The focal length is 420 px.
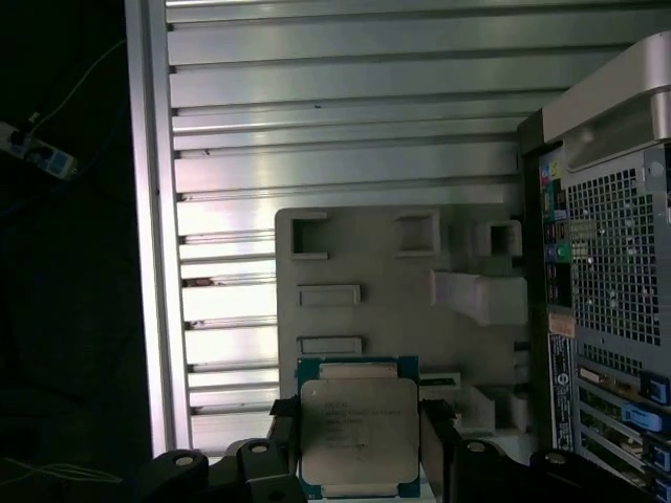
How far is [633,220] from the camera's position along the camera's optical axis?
0.860ft

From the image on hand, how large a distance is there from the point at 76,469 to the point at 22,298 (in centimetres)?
51.8

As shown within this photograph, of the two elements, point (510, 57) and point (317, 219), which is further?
point (510, 57)

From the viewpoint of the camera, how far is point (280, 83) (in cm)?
38.4

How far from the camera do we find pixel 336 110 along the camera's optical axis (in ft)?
1.264

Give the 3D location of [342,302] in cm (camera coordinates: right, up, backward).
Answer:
(0.6, -4.0, -36.8)

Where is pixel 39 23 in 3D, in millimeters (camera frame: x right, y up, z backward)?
(-852, 671, -1182)

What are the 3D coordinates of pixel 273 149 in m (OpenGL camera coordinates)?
(-0.058, 0.100, -0.385)

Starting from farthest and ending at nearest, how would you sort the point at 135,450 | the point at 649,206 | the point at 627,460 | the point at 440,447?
the point at 135,450 → the point at 627,460 → the point at 649,206 → the point at 440,447

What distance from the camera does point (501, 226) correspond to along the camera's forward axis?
1.160 ft

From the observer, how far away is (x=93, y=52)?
1182mm

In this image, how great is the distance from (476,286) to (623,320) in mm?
114

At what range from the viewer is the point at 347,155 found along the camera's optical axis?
1.264 ft

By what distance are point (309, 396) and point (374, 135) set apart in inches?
11.55

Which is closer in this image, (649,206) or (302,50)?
(649,206)

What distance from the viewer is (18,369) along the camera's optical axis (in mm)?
1167

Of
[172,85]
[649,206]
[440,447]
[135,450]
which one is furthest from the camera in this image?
[135,450]

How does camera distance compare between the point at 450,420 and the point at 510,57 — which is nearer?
the point at 450,420

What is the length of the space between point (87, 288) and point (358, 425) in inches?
49.21

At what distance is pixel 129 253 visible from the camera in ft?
3.857

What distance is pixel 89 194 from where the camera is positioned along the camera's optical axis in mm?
1172

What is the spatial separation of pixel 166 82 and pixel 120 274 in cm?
93.9

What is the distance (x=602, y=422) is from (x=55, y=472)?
55.84 inches
